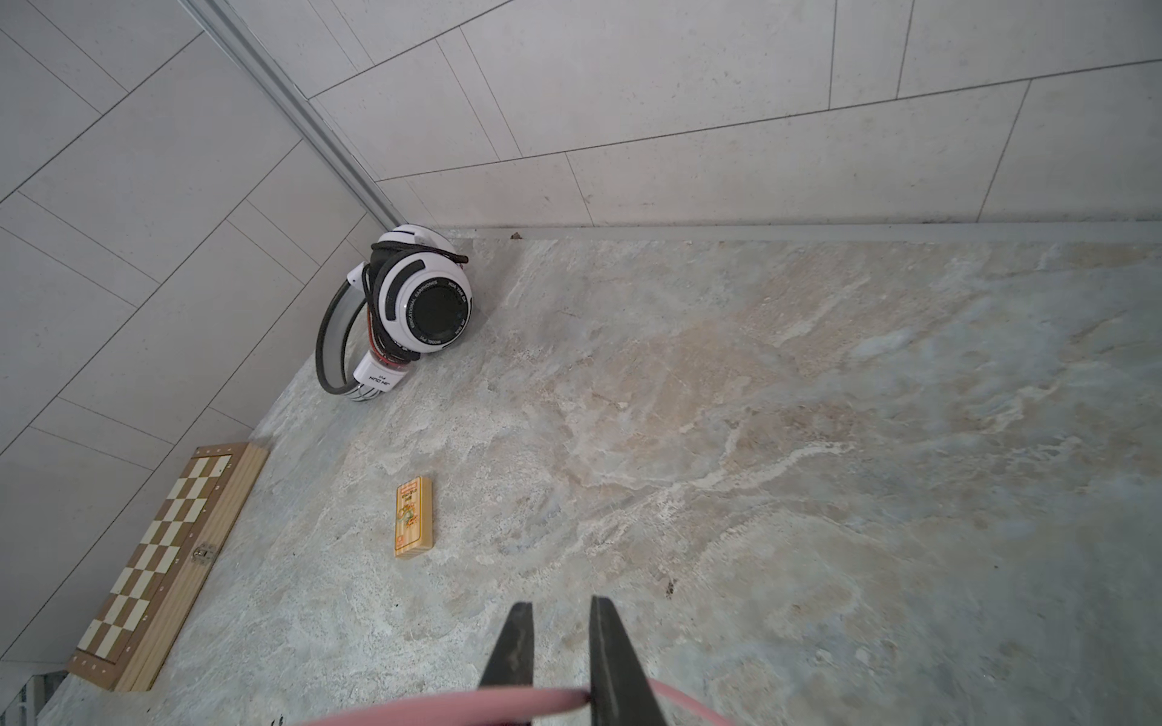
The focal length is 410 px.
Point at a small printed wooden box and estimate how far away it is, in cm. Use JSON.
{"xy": [413, 515], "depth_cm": 34.4}
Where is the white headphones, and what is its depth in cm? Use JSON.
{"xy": [415, 307], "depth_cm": 39.8}
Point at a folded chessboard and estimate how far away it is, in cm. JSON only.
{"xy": [170, 566], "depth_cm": 43.8}
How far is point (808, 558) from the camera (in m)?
0.223
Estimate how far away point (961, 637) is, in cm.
18.4
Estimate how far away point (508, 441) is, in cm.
35.8
